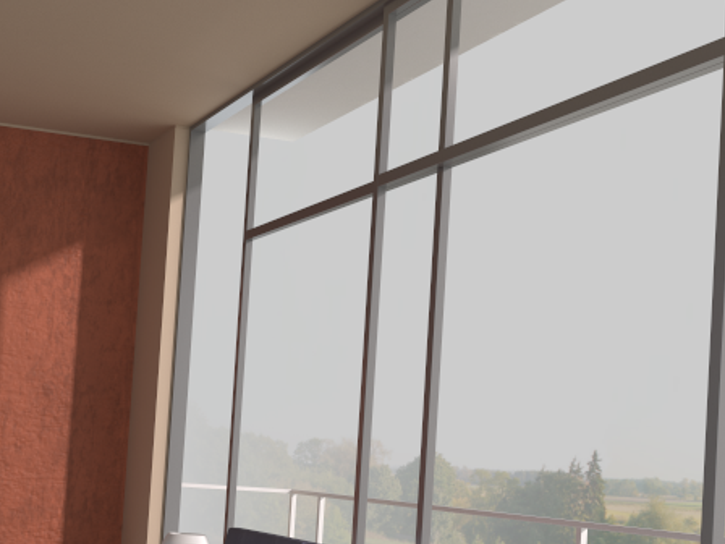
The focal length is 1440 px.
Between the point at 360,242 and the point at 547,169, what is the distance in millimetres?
3491

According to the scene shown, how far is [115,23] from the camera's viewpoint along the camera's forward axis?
650 cm

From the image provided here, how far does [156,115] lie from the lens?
819cm

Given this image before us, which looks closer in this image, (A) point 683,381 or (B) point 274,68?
(B) point 274,68

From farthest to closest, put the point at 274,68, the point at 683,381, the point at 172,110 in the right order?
the point at 683,381 > the point at 172,110 > the point at 274,68

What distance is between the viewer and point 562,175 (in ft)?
82.1

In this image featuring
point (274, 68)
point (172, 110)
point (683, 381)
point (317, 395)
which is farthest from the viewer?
point (317, 395)

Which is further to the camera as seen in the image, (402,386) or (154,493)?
(402,386)

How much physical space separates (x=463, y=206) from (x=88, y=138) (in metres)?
17.0

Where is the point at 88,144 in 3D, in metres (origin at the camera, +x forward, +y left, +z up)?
(8.76, 1.68, 0.78)

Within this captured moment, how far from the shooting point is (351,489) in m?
25.2

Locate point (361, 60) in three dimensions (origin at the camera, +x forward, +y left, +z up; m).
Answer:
(6.93, 0.01, 1.00)

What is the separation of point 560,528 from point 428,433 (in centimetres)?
1946

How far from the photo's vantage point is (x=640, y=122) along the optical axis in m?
24.8

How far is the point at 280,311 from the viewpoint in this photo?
2604cm

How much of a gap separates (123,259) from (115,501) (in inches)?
58.3

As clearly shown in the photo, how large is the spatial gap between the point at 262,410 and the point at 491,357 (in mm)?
4239

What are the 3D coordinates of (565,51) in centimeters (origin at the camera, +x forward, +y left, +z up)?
(2535, -345, 375)

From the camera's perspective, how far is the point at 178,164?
8378 mm

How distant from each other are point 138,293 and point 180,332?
671mm

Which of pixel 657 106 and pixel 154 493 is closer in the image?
pixel 154 493

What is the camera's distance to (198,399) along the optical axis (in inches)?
1032

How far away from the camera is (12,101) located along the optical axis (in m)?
8.00
